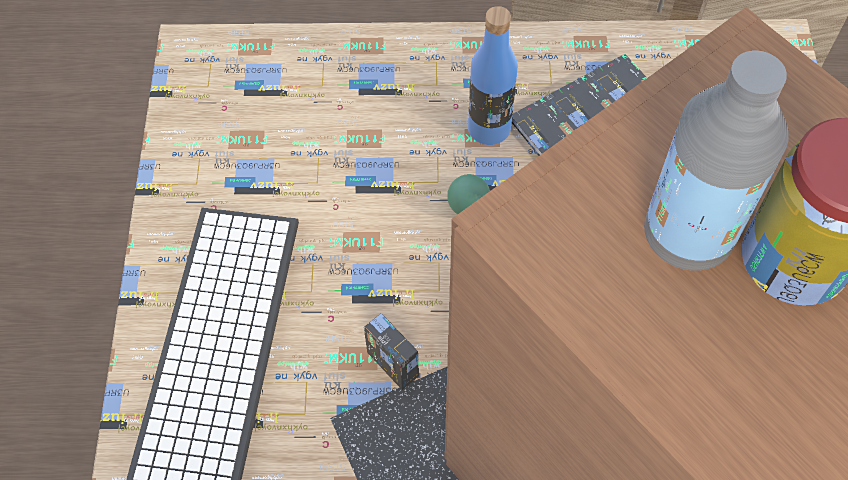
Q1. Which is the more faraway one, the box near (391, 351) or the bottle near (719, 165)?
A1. The box

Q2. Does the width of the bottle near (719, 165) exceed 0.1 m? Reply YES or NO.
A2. NO

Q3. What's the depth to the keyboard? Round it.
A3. ~1.3 m

